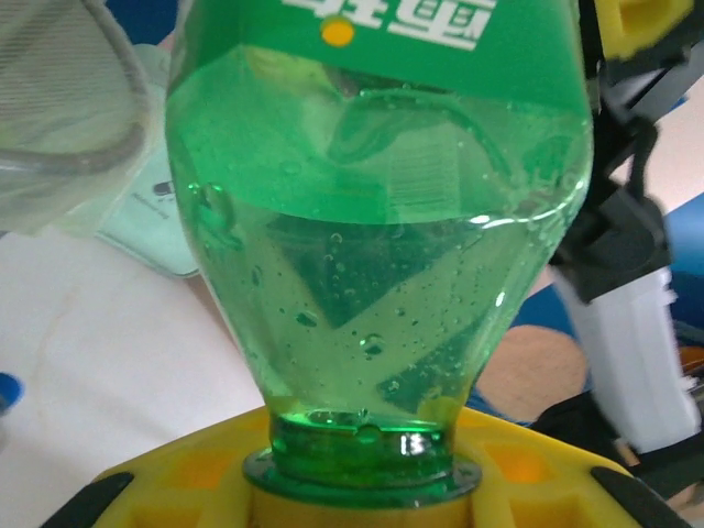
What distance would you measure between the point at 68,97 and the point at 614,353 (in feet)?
1.33

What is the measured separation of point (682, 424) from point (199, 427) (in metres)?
0.49

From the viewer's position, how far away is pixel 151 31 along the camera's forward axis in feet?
2.17

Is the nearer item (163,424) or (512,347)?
(163,424)

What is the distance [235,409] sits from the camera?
1.976ft

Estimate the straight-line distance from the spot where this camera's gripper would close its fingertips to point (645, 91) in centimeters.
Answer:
24.0

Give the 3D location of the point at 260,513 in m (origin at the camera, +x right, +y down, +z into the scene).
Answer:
(-0.013, 0.035, 0.059)

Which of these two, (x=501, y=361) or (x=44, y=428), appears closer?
(x=44, y=428)

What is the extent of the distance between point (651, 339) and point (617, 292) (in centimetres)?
5.9

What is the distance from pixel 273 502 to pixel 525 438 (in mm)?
42

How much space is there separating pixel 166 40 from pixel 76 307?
1.427 feet

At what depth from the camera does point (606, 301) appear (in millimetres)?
278

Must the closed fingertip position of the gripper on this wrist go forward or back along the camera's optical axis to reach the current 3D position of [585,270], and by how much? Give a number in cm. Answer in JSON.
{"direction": "forward", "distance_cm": 16.8}

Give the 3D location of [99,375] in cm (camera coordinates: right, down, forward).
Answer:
(-26.7, 11.8, 45.2)

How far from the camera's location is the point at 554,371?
0.67 meters

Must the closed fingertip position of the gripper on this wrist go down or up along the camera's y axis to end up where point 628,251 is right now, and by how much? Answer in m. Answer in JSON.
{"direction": "up", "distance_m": 0.042}

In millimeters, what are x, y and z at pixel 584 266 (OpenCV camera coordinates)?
(140, 2, 259)

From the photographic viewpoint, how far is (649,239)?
0.808ft

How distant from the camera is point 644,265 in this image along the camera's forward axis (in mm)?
258

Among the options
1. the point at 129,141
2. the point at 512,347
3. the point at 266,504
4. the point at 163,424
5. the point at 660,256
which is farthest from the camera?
the point at 512,347

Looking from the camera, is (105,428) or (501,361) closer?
(105,428)

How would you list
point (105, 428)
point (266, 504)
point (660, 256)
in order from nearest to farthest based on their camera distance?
point (266, 504), point (660, 256), point (105, 428)

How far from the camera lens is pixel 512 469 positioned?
0.232 ft

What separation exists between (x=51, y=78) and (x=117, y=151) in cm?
13.8

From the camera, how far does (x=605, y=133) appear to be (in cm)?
23.9

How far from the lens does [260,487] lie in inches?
2.37

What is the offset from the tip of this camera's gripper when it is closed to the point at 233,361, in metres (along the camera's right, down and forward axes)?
(-0.184, 0.116, 0.570)
